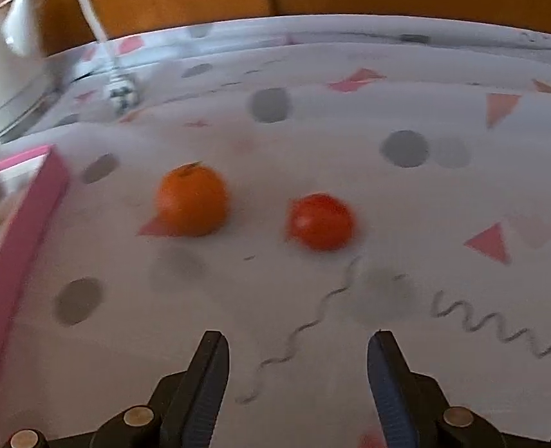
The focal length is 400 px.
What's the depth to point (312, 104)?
10.2 in
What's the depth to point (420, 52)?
12.1 in
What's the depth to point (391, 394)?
3.4 in
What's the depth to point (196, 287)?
7.3 in
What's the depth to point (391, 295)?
6.7 in
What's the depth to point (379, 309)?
6.5 in
